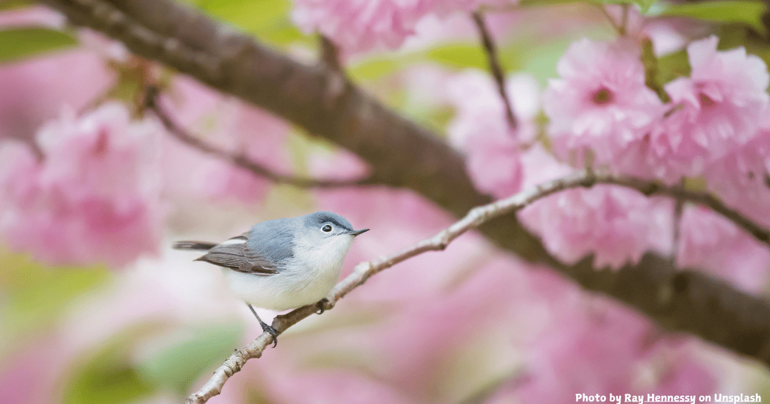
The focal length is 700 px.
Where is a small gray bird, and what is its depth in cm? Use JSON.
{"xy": [282, 260], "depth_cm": 31.6}
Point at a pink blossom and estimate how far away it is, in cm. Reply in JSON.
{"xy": [600, 224], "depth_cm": 38.3}
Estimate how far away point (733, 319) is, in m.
0.507
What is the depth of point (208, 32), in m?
0.474
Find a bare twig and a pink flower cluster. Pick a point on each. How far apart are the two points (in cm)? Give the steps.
Bare twig: pixel (237, 156), depth: about 48.1 cm
Pink flower cluster: pixel (493, 128), depth: about 45.5 cm
Offset across the image: about 17.2 cm
Depth offset = 48.1 - 45.5 = 2.6 cm
Total distance = sqrt(offset across the image^2 + depth offset^2) = sqrt(17.2^2 + 2.6^2) = 17.4 cm
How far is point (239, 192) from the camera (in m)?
0.578
